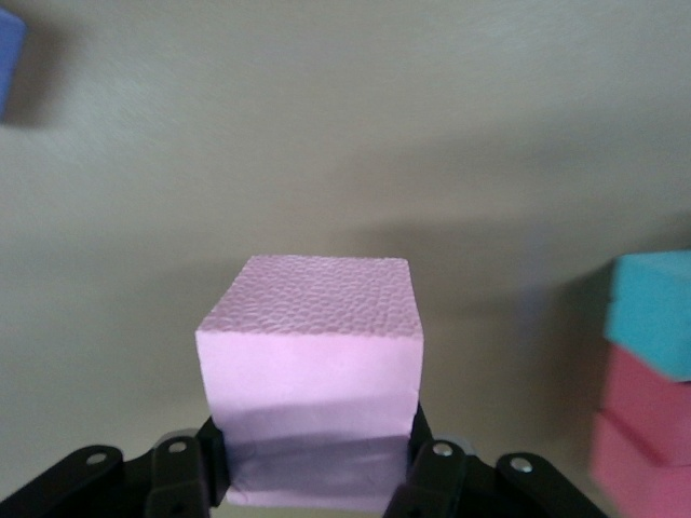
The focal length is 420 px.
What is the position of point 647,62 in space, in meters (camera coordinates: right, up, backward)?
(0.174, 0.118, -0.242)

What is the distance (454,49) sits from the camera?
23.4cm

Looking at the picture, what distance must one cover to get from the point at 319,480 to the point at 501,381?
0.217 meters

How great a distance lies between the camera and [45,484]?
3.78 inches

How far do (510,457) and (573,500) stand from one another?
1.9 centimetres

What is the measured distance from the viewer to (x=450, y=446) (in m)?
0.115

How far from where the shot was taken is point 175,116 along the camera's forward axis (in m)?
0.237

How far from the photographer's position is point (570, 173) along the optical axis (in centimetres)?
26.0

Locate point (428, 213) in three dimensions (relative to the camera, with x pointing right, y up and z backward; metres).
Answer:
(0.050, 0.032, -0.263)

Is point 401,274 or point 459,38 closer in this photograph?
point 401,274

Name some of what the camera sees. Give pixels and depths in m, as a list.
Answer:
- pink cube (313,378): 0.113 m

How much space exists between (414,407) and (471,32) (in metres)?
0.211

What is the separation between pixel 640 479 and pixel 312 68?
33.3cm

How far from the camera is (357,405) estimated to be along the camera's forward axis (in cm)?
11.6

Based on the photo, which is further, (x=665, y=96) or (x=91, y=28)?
(x=665, y=96)

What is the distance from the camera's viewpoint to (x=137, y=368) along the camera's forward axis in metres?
0.286

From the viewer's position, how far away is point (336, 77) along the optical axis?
23.6cm

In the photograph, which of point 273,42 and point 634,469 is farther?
point 634,469
